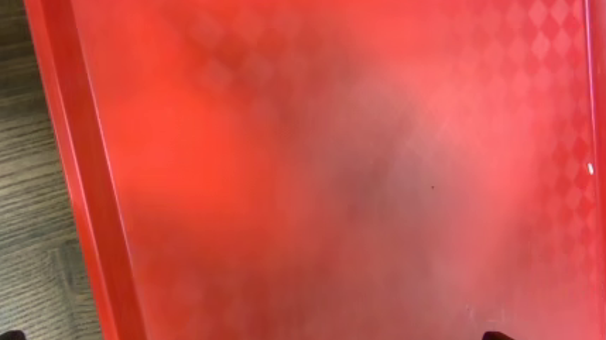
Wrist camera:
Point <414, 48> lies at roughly 9in from the camera.
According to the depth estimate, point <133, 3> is 6in from the camera.
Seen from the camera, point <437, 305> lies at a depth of 9in.
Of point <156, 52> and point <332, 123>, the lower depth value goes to point <156, 52>.
